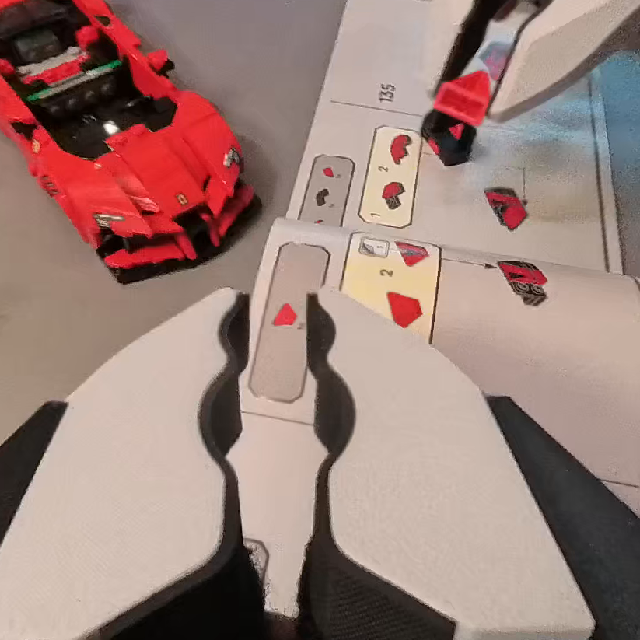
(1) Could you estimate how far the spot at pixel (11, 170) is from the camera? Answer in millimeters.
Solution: 249 millimeters.
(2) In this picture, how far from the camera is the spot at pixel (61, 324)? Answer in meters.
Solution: 0.211 meters.
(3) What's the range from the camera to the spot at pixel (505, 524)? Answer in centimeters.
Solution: 7.6 centimeters.
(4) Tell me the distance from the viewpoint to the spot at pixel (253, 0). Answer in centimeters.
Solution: 32.7 centimeters.
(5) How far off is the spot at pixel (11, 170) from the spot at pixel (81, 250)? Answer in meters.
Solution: 0.054 meters.
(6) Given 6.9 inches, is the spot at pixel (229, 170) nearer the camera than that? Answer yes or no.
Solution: No.
